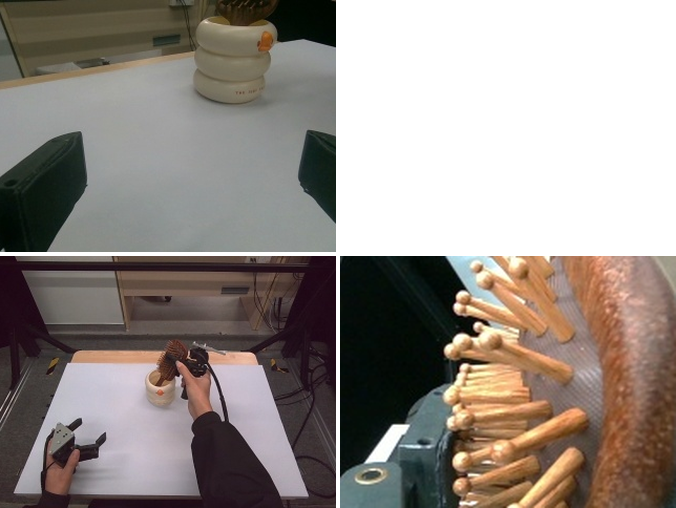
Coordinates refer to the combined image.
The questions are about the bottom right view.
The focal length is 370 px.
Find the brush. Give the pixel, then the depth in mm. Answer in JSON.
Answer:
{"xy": [625, 406], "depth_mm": 59}

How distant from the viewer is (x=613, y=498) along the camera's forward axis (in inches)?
2.40

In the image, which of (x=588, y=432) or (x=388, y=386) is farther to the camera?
(x=388, y=386)

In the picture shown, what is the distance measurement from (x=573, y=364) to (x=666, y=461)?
28mm

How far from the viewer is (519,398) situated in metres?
0.09

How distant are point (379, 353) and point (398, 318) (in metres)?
0.16

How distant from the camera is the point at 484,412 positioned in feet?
0.28

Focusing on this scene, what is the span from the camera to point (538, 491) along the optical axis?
7.4 centimetres

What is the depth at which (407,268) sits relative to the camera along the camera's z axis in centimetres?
133.3

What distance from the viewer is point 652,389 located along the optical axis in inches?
2.25

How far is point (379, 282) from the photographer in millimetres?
1404

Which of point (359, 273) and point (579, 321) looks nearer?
point (579, 321)

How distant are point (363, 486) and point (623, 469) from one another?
47 mm

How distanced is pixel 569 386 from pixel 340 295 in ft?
4.61

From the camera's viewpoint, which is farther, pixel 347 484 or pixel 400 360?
pixel 400 360

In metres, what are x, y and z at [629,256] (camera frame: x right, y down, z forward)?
(0.022, -0.022, 0.066)

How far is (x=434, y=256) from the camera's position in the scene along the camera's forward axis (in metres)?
1.32

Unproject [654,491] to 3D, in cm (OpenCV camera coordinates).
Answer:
(2.4, 1.8, 6.0)
